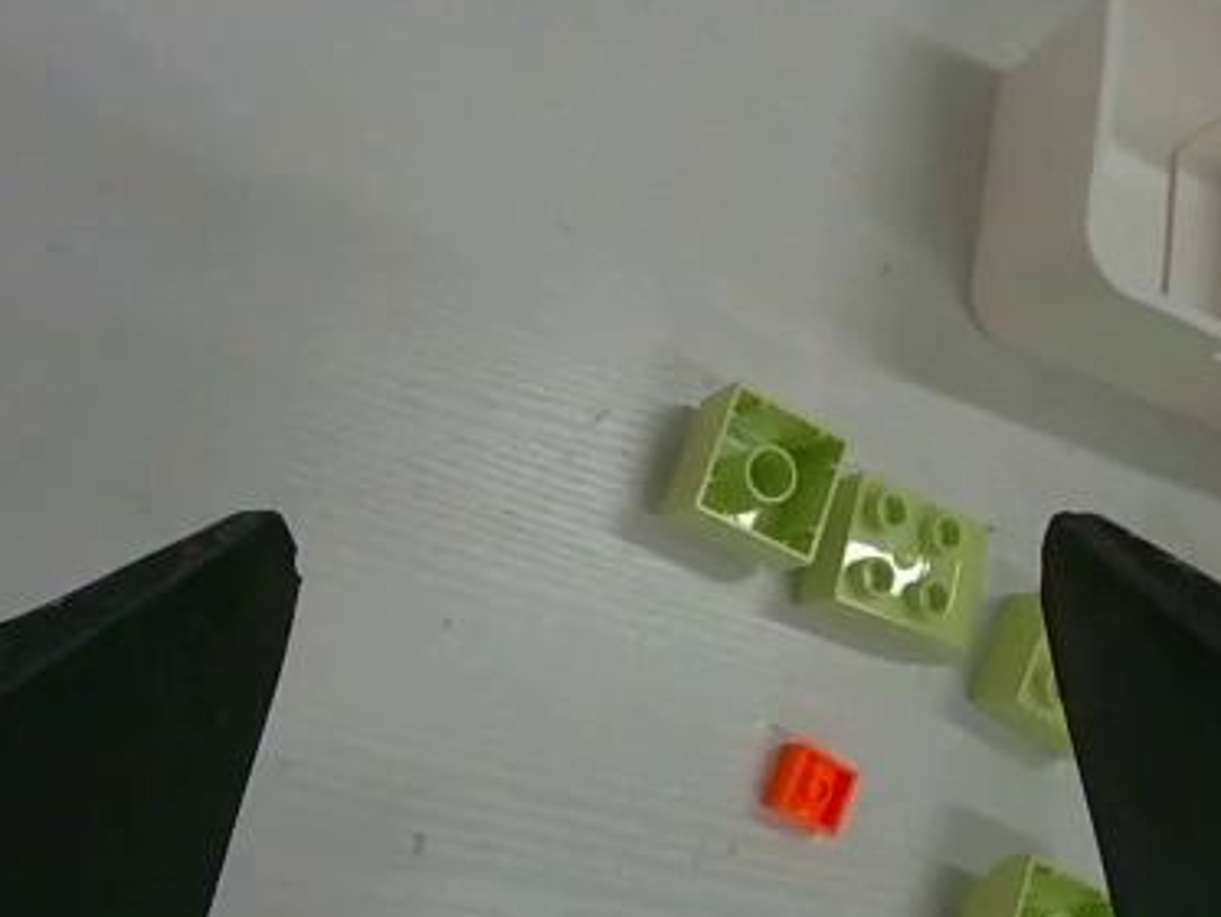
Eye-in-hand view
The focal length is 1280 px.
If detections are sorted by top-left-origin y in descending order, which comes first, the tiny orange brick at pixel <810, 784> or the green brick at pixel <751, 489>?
the tiny orange brick
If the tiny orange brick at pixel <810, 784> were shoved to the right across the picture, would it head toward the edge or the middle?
the edge
